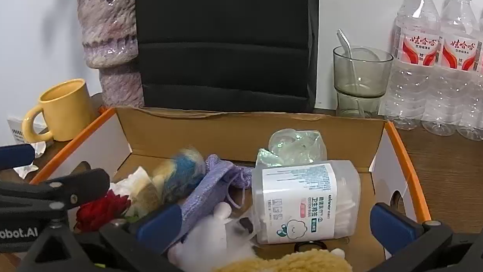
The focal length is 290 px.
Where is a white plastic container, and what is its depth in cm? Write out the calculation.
Location: (307, 202)
Opposite edges: (253, 206), (359, 197)
Size in the image = √((359 − 253)² + (206 − 197)²) = 106 px
Actual size ≈ 8.2 cm
Distance from the camera = focal length × actual size ÷ size in the image = 290 × 8.2 ÷ 106 = 22.4 cm
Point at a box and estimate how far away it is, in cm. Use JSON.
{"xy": [123, 140], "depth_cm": 33.7}
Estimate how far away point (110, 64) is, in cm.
39.6
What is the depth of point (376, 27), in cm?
39.7
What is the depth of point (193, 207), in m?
0.19
